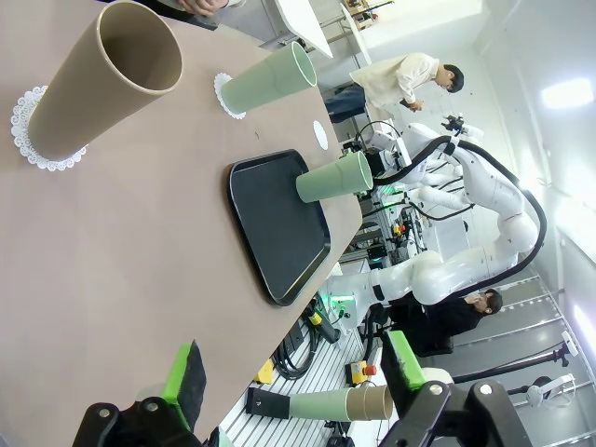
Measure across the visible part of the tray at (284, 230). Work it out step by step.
Actual size ≈ 26.0 cm
Edges: (259, 158), (304, 284)
Apparent size = √((304 - 259)² + (284 - 158)²) = 134 px
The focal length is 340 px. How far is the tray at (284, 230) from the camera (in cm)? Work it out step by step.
Depth = focal length · actual size / apparent size = 340 · 26.0 / 134 = 66.0 cm
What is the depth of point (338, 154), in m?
1.122
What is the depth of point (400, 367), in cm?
10.2
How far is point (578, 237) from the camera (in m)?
2.878
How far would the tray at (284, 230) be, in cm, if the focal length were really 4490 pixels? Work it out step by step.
Depth = focal length · actual size / apparent size = 4490 · 26.0 / 134 = 871.2 cm
